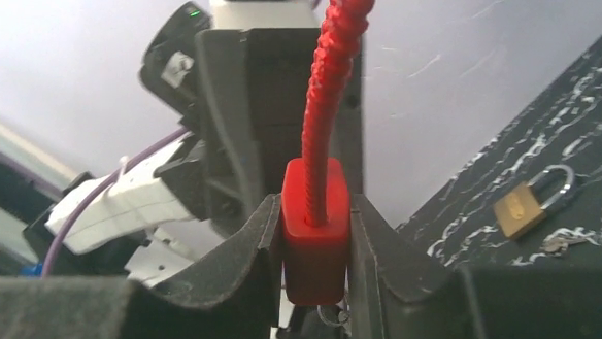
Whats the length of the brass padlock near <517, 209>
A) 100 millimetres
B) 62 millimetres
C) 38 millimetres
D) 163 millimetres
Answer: A) 100 millimetres
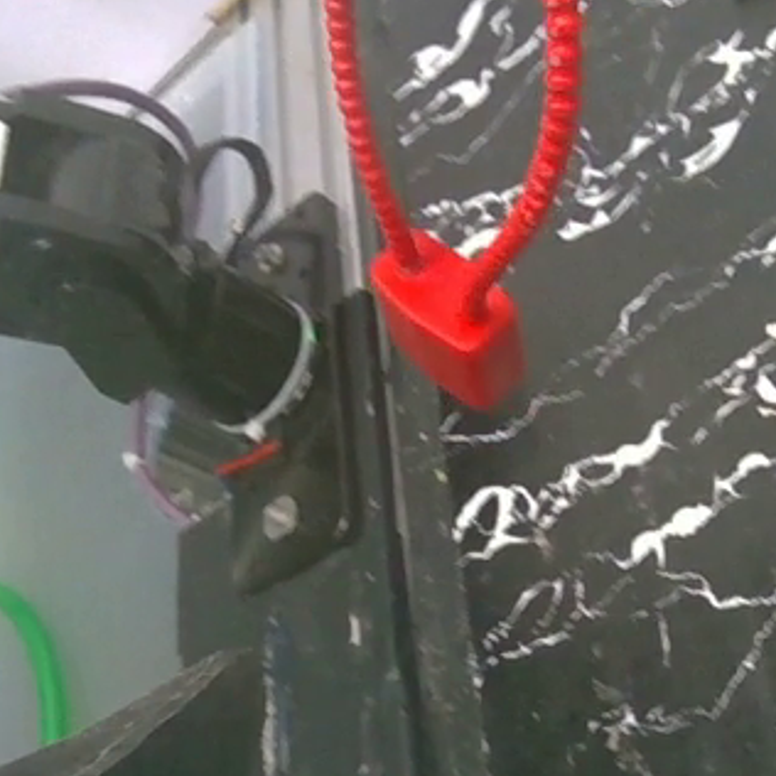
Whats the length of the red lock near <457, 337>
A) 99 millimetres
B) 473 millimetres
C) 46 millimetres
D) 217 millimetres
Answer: C) 46 millimetres
